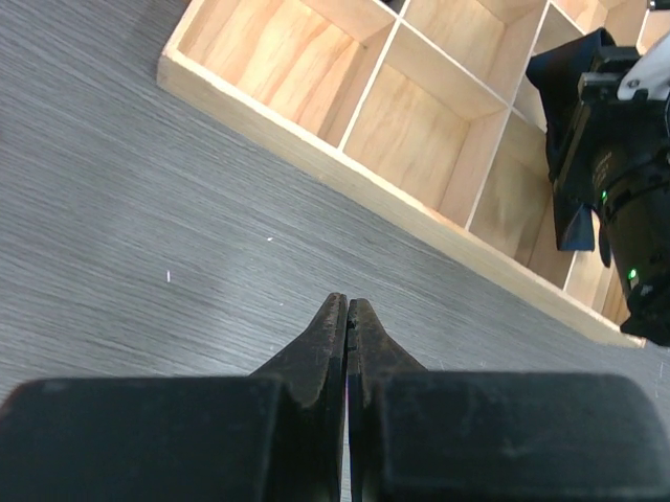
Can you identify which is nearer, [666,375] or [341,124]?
[341,124]

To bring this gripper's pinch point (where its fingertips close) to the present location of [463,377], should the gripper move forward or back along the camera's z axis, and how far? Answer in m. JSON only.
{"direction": "back", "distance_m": 0.115}

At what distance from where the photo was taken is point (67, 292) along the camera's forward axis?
264 millimetres

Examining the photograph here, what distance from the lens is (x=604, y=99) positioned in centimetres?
24.2

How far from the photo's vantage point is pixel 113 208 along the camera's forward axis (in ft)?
0.905

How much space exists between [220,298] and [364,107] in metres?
0.176

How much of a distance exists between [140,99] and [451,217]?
229 mm

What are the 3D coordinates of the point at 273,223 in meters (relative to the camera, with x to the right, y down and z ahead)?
(-0.042, -0.019, 0.313)

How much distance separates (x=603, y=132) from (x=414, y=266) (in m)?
0.159

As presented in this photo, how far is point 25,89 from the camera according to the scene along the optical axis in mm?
262

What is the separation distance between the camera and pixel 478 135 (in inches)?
14.27

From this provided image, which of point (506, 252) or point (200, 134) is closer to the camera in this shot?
point (200, 134)

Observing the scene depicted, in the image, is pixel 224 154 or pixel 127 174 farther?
pixel 224 154

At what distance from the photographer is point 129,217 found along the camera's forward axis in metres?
0.279

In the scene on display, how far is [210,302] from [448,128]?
23.3cm

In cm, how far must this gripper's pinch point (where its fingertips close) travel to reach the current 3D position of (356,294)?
18.6

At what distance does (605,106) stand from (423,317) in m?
0.192

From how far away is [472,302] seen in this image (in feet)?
1.232

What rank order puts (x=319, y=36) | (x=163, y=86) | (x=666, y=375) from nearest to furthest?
(x=163, y=86) → (x=319, y=36) → (x=666, y=375)

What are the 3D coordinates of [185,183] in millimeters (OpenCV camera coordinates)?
(-95, -43, 293)

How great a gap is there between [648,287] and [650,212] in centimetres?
3.6

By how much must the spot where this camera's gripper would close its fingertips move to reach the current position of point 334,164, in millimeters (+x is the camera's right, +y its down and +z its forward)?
(-3, -75, 145)

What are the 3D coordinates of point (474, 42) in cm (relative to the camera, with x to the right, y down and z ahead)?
(12.1, -18.0, 38.5)

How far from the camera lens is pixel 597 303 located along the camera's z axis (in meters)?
0.409

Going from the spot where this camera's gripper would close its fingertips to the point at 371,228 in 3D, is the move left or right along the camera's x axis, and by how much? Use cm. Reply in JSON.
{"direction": "right", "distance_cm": 2.4}

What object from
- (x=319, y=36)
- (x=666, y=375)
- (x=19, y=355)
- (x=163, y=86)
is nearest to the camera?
(x=19, y=355)

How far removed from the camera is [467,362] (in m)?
0.370
